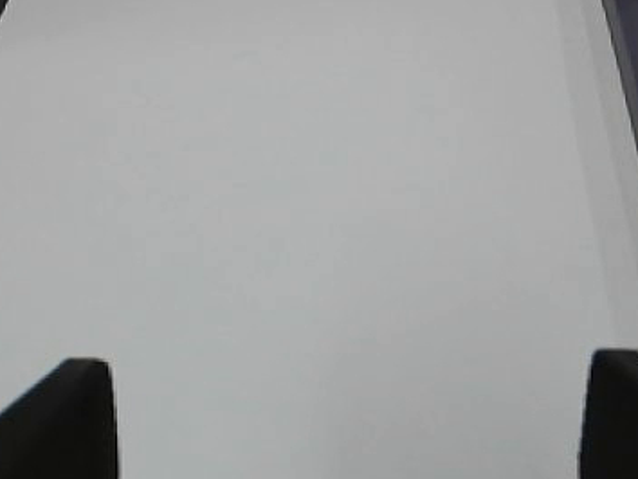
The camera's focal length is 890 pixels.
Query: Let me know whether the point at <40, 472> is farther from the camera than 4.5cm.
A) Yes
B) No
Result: A)
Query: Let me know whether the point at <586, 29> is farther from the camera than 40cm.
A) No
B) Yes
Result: B)
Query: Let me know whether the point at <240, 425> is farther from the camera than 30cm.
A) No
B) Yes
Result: B)
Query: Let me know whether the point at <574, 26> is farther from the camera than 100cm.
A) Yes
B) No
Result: B)
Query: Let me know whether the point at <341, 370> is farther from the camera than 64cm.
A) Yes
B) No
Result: B)
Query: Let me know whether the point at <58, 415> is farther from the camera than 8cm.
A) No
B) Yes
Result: B)
